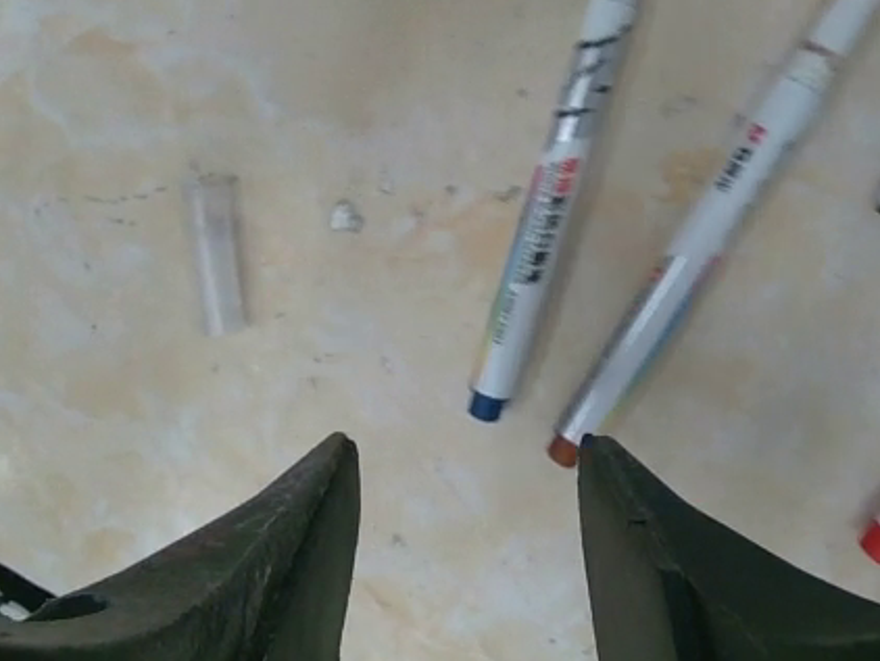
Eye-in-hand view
**Question:** In the picture, if the red cap at column 878, row 545 slid a little to the right, would the sideways gap between the red cap at column 878, row 545 and the blue cap at column 484, row 409 widen?
**Answer:** yes

**Question:** Someone named the side of the red cap at column 878, row 545 that the blue cap at column 484, row 409 is on and got it wrong. Which side did they name, right or left?
**Answer:** right

